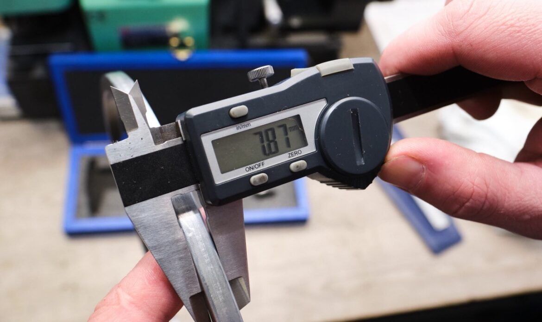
| length (the digital display screen located at (259, 143)) | 32 millimeters |
| the digital display screen located at (259, 143) depth | 201 millimeters |
